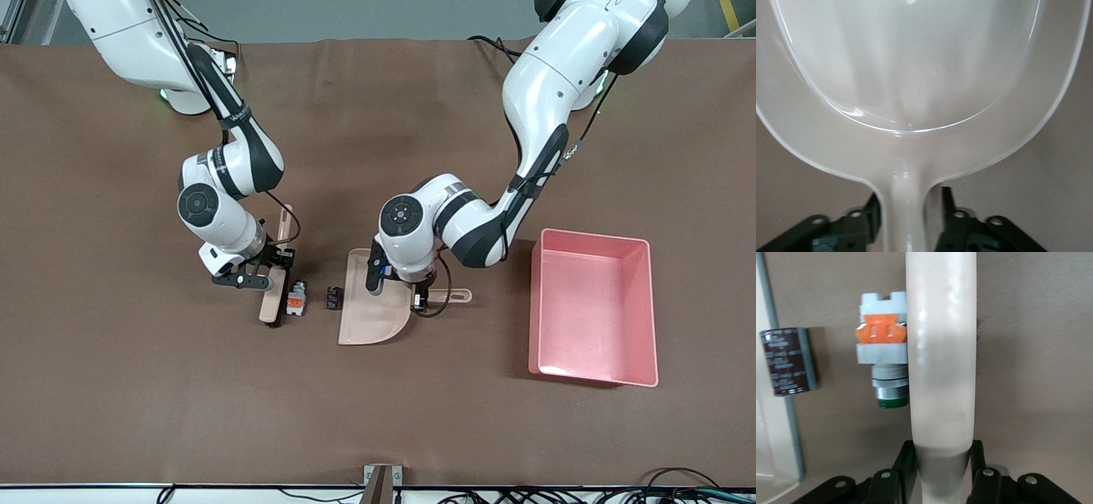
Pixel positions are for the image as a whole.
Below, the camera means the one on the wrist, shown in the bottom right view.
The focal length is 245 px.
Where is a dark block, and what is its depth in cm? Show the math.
Position in the image: (787, 361)
Edge pixels: (782, 328), (797, 393)
Span in pixels = √((797 - 782)² + (393 - 328)²) = 67 px
Physical span ≈ 5.2 cm
Distance = focal length · physical span / span in pixels = 245 · 5.2 / 67 = 19.0 cm
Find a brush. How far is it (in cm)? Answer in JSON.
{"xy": [942, 338], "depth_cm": 12.7}
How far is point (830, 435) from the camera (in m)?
0.216
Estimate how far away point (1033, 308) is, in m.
0.174
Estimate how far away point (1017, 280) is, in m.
0.172
